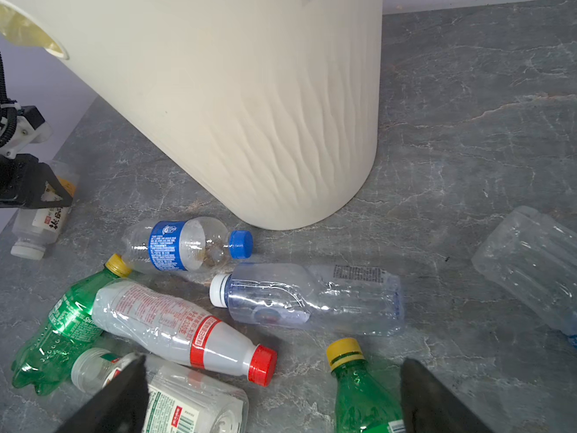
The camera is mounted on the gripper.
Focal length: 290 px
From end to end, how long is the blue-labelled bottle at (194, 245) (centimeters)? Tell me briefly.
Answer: At its longest, the blue-labelled bottle at (194, 245) measures roughly 15.0 centimeters.
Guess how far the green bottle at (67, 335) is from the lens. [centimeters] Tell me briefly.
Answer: The green bottle at (67, 335) sits 33.1 centimeters from the camera.
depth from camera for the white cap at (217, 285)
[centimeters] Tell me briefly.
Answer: The white cap at (217, 285) lies at roughly 29.9 centimeters from the camera.
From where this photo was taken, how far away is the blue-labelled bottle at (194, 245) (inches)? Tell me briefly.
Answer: The blue-labelled bottle at (194, 245) has a depth from the camera of 12.7 inches.
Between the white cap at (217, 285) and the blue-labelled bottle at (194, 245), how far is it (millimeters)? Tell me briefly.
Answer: The distance from the blue-labelled bottle at (194, 245) to the white cap at (217, 285) is 51 millimeters.
